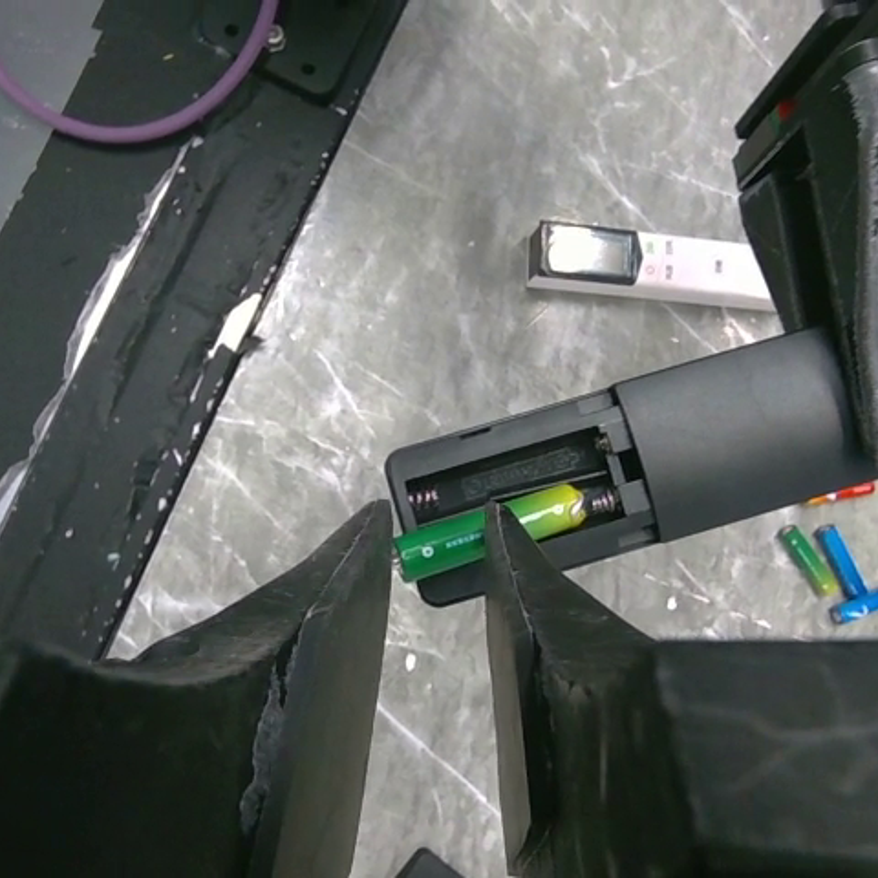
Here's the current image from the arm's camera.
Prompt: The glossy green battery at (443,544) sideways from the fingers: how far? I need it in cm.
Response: Right by 0.2 centimeters

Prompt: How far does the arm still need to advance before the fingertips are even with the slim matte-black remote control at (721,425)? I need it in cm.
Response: 2.3 centimeters

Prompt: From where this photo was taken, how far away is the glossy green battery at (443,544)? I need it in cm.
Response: 15.5 centimeters

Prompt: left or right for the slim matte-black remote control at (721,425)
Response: Right

